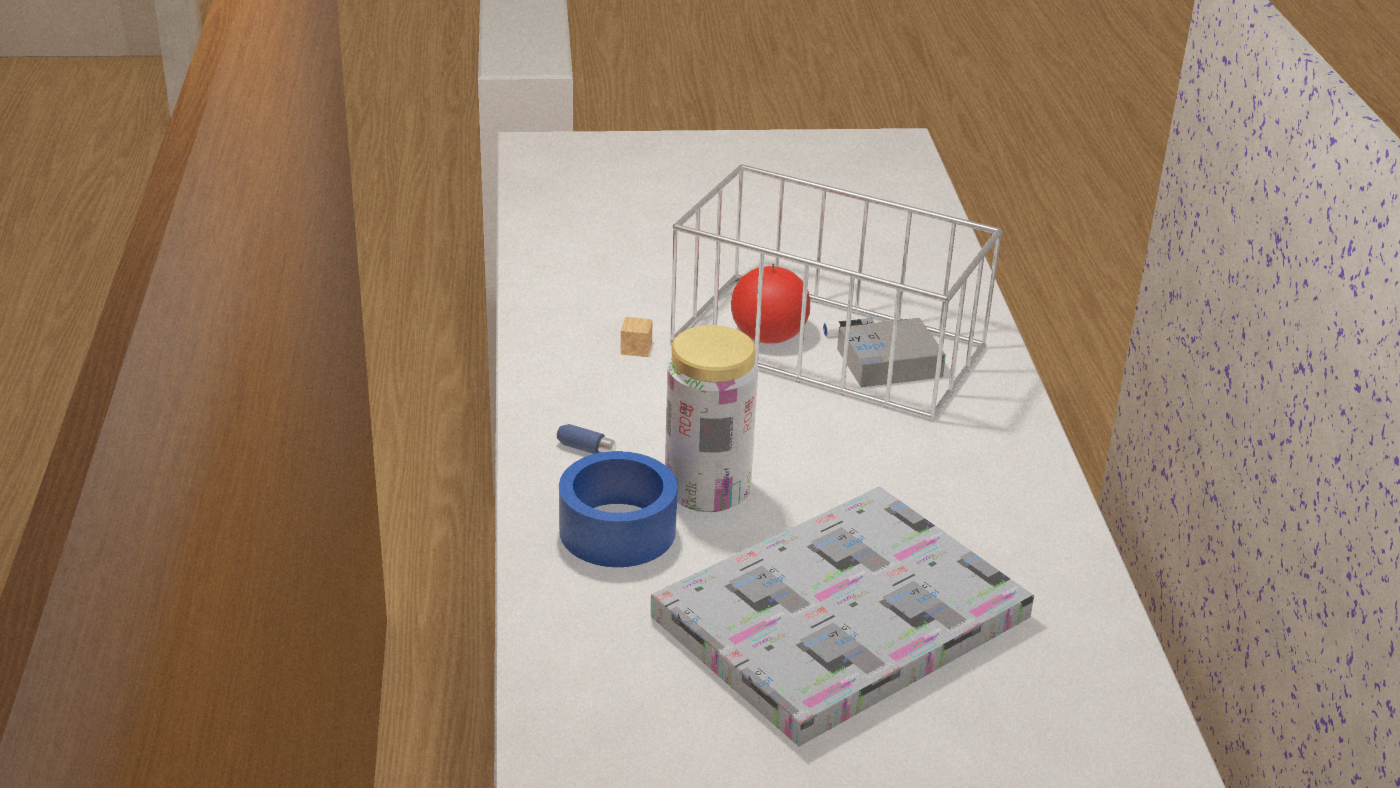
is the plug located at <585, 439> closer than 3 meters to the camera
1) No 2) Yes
2
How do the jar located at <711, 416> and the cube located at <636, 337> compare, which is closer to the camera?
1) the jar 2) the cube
1
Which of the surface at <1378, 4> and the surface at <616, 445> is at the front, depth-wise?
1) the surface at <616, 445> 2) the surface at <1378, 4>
1
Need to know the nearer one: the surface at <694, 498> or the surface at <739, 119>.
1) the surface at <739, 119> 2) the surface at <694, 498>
2
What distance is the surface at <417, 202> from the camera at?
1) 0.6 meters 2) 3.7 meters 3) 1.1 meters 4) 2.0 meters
2
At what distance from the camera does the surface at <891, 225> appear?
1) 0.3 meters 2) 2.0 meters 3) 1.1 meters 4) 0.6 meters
2
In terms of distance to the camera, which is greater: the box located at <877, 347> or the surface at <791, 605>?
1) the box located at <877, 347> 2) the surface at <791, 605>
1
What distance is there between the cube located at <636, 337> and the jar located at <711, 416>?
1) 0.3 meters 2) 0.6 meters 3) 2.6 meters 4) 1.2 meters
1
